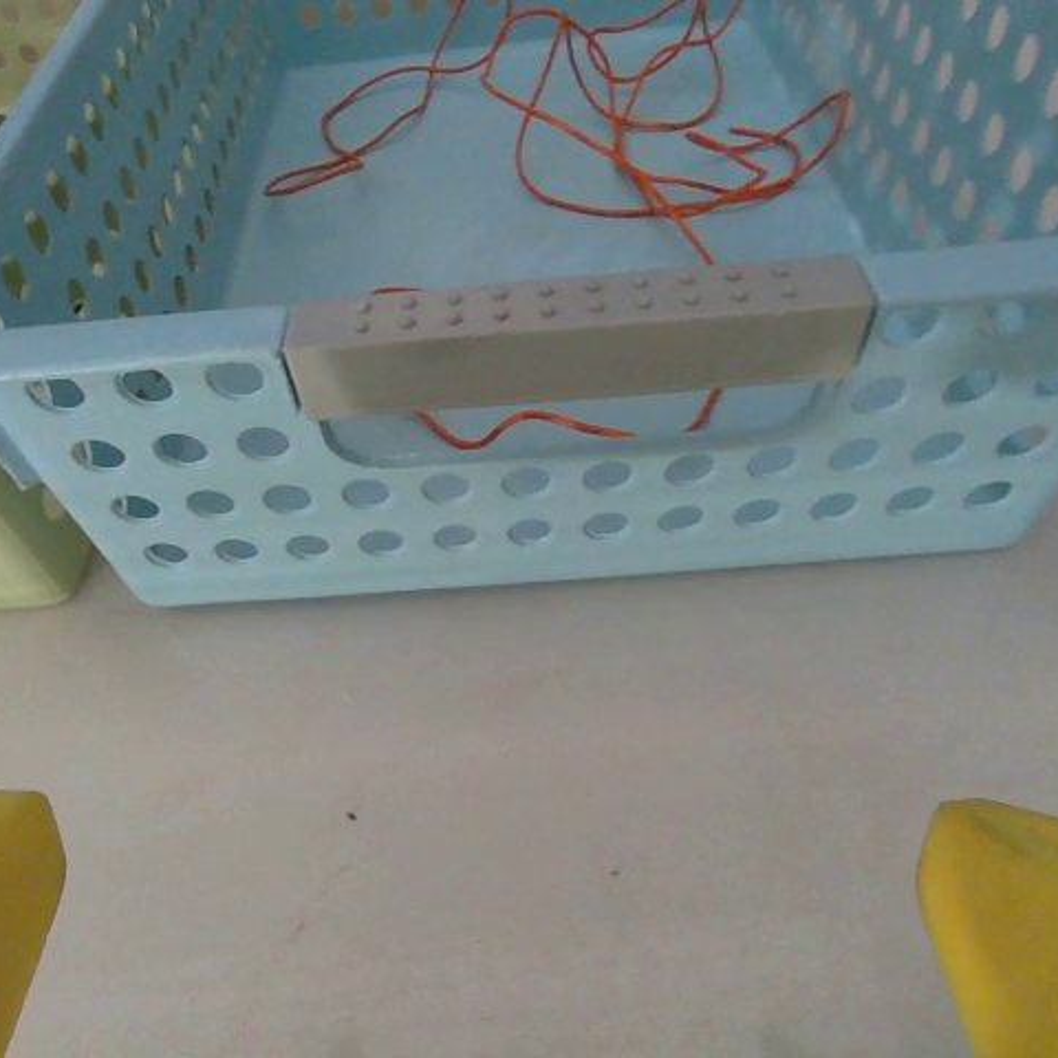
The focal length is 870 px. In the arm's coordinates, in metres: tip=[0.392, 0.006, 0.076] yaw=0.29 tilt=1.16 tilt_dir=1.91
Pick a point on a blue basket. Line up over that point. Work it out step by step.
Blue basket: at (580, 497)
Spot straight below the gripper: (524, 975)
Offset right in the image: about 0.014 m
Offset up in the image: about 0.071 m
Image right, in the arm's axes = (cos(yaw), sin(yaw)) = (cos(0.29), sin(0.29)) = (0.958, 0.286)
Image up, in the arm's axes = (-sin(yaw), cos(yaw)) = (-0.286, 0.958)
Move = offset right * image right + offset up * image up = 0.014 * (0.958, 0.286) + 0.071 * (-0.286, 0.958) = (-0.007, 0.072) m
Target = tip + move = (0.392, 0.006) + (-0.007, 0.072) = (0.385, 0.078) m
Distance to move = sqrt((-0.007)^2 + 0.072^2) = 0.072 m
Lined up before the move (within 0.02 m)? 0.072 >= 0.02, so no
